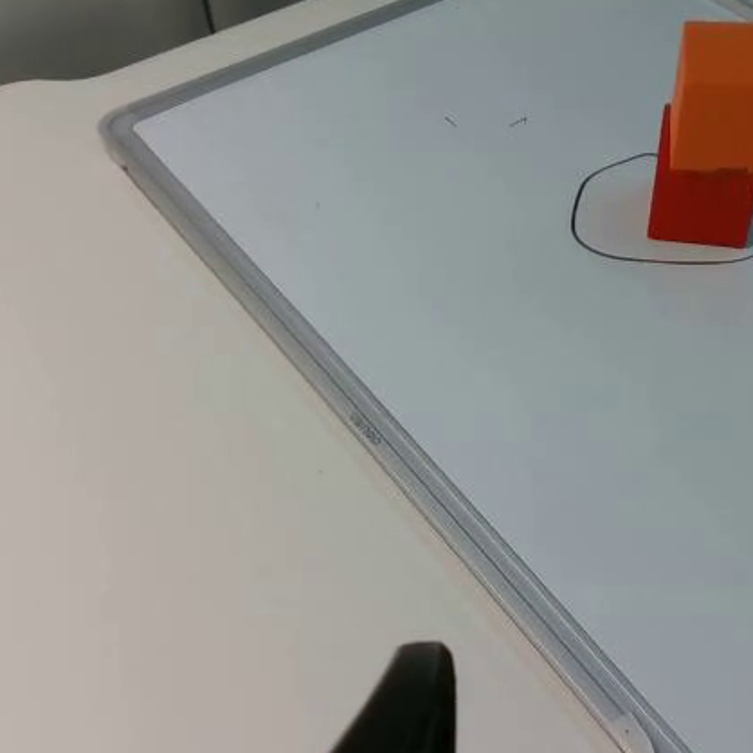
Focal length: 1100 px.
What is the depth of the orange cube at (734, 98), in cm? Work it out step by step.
Actual span ≈ 6.6 cm
Edges: (733, 167), (736, 22)
Apparent span = √((736 - 733)² + (167 - 22)²) = 145 px
Depth = focal length × actual span / apparent span = 1100 × 6.6 / 145 = 50.1 cm
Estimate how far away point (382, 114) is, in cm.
65.7
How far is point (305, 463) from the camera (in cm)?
49.1
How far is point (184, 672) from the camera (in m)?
0.426
